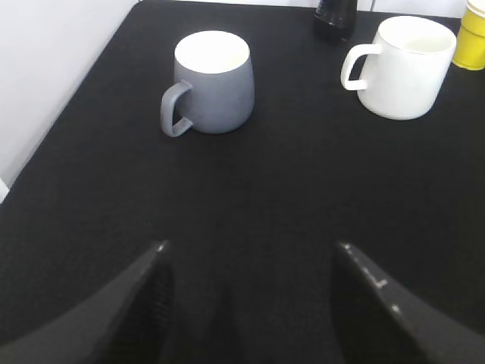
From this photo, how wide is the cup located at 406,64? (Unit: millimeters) 105 mm
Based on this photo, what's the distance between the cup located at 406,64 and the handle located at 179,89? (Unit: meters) 0.244 m
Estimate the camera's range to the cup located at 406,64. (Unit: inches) 15.9 in
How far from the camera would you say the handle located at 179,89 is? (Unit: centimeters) 36.9 cm
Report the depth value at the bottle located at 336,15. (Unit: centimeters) 53.5 cm
